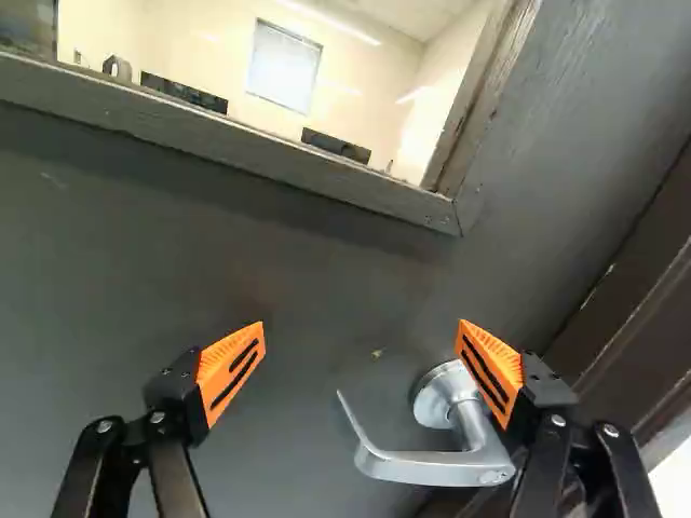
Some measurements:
how far away is the silver metal lever handle at (428, 465) from the camera in this shot
(in cm) No need to be exact. -> 17
Please estimate how far the point at (376, 352) lies from the silver metal lever handle at (428, 465). (in cm) No need to be exact. -> 8
closer to camera: the surface at (82, 263) or the surface at (523, 499)? -> surface at (523, 499)
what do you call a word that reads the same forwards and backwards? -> a palindrome
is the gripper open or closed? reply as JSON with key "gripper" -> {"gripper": "open"}
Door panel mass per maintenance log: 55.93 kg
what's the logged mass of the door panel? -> The door panel's logged mass is 55.93 kg.
distance from camera to the point at (376, 352)? (in cm) No need to be exact. -> 21
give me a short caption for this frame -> Robot gripper at a windowed door
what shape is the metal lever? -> It's a long bar that curves up into a thin hooked tip at its free end.
